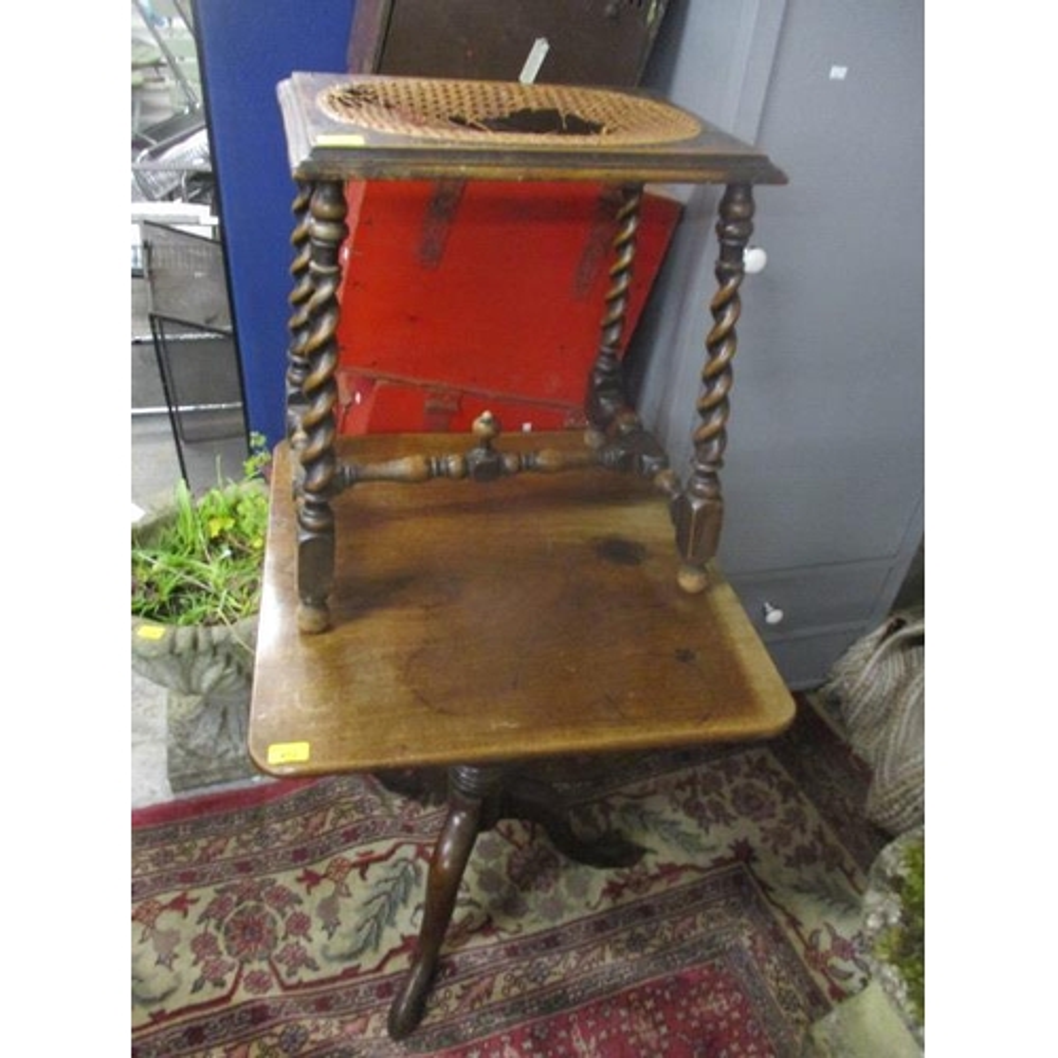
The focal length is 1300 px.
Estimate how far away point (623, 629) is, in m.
1.370
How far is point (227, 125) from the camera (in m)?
1.758
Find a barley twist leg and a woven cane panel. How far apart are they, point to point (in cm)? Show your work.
Barley twist leg: pixel (318, 405), depth ≈ 122.3 cm
Woven cane panel: pixel (506, 113), depth ≈ 133.6 cm
Gap across the image ≈ 35.5 cm
Depth gap = 133.6 - 122.3 = 11.3 cm
Total distance = sqrt(gap across the image^2 + depth gap^2) = sqrt(35.5^2 + 11.3^2) = 37.3 cm
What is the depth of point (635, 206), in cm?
148.0
